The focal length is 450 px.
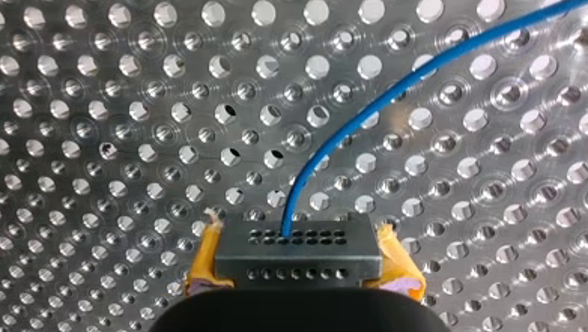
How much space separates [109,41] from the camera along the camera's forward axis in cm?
19.0

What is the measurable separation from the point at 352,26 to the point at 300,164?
6.1 cm

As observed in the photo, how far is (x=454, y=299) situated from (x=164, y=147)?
15.1cm

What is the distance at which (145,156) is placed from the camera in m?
0.21

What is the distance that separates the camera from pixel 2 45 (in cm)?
20.1

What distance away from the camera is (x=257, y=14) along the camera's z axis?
17.3 centimetres

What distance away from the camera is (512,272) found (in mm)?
199

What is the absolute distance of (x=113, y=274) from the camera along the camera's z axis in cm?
24.8

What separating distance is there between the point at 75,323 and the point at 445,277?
0.711ft

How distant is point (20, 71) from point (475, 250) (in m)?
0.22

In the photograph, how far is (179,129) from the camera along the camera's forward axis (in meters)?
0.20

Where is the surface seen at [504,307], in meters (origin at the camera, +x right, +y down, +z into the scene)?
(0.096, 0.065, 0.207)

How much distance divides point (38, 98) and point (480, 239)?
207 mm

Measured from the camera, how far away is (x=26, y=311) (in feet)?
0.91

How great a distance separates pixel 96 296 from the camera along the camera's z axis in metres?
0.26

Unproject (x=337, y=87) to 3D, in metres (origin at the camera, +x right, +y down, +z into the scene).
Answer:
(0.017, -0.031, 0.179)

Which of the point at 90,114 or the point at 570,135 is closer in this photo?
the point at 570,135

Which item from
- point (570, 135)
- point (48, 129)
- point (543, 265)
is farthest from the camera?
point (48, 129)

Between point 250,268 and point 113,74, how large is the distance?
4.89 inches

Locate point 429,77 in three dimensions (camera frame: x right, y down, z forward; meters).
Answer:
(0.050, -0.033, 0.171)

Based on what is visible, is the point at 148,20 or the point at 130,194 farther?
the point at 130,194

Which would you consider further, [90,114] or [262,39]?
[90,114]

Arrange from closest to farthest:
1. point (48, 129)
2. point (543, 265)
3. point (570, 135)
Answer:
1. point (570, 135)
2. point (543, 265)
3. point (48, 129)
